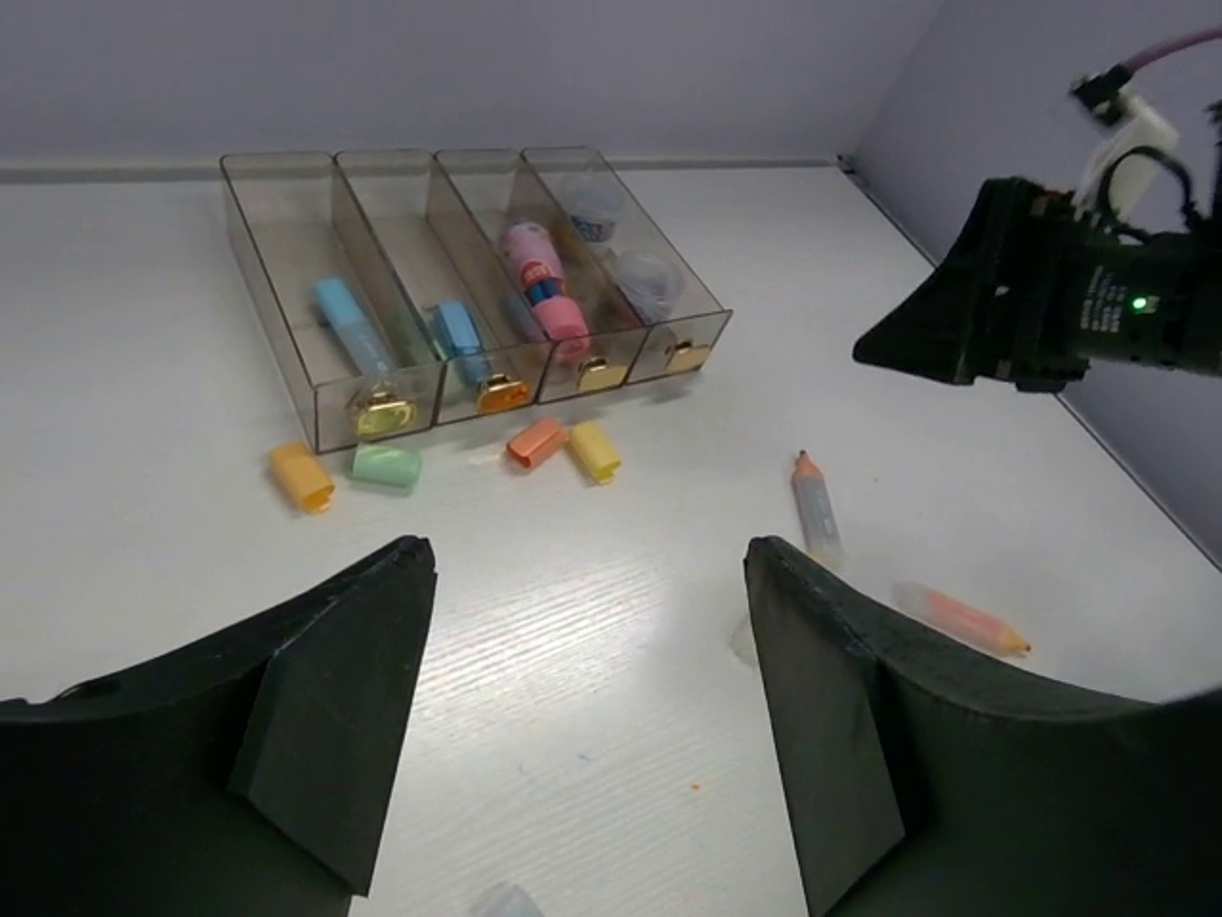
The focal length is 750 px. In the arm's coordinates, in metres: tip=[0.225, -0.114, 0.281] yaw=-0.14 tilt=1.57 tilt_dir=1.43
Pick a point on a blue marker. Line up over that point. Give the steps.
Blue marker: at (346, 316)
Where the gripper would land: (433, 851)
Error right in the picture ≈ -0.111 m
Error up in the picture ≈ 0.325 m
Picture right, in the arm's axes = (cos(yaw), sin(yaw)) = (cos(-0.14), sin(-0.14)) = (0.990, -0.140)
Picture up, in the arm's axes = (-sin(yaw), cos(yaw)) = (0.140, 0.990)
Move = error right * picture right + error up * picture up = -0.111 * (0.990, -0.140) + 0.325 * (0.140, 0.990) = (-0.064, 0.337) m
Target = tip + move = (0.225, -0.114) + (-0.064, 0.337) = (0.161, 0.223) m
Distance to move = sqrt((-0.064)^2 + 0.337^2) = 0.343 m
Lined up to begin with (within 0.02 m)? 0.343 >= 0.02, so no
